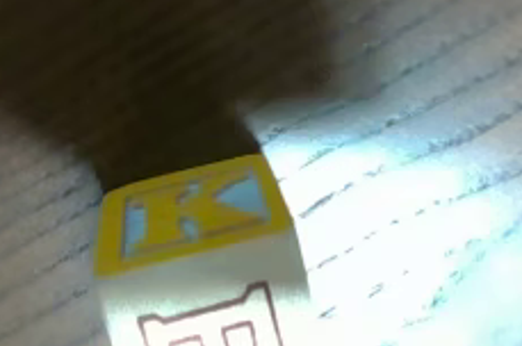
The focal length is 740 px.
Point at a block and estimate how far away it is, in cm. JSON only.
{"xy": [213, 322], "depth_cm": 10.5}
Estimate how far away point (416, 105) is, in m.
0.133
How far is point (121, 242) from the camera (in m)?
0.111
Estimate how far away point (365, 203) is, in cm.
13.7
